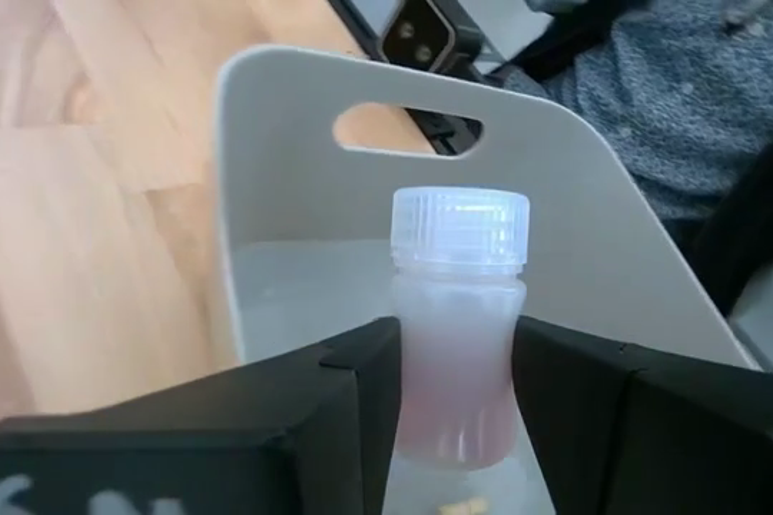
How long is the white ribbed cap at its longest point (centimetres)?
2.9
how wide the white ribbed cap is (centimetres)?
1.6
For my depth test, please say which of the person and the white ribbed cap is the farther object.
person
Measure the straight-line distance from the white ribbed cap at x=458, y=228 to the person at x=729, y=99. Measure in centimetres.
56.2
